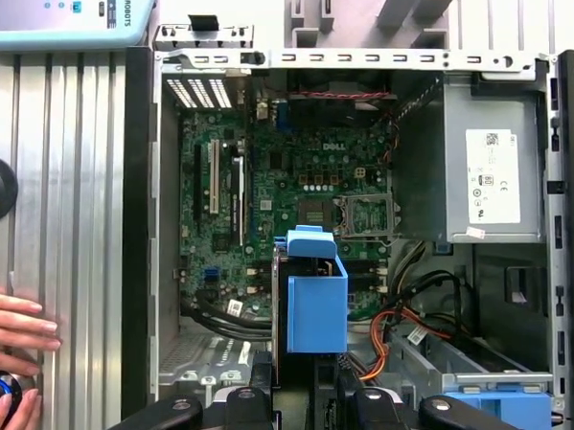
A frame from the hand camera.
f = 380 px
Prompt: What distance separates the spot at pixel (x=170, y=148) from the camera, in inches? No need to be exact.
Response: 16 inches.

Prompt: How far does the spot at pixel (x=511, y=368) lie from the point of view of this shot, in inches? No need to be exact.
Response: 13 inches.

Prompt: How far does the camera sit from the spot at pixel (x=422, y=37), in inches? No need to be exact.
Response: 17 inches.

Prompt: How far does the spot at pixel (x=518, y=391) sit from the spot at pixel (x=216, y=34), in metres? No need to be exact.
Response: 0.39 metres.

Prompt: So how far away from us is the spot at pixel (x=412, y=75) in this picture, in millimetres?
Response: 312 millimetres.

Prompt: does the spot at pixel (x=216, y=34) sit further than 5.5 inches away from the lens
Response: Yes.

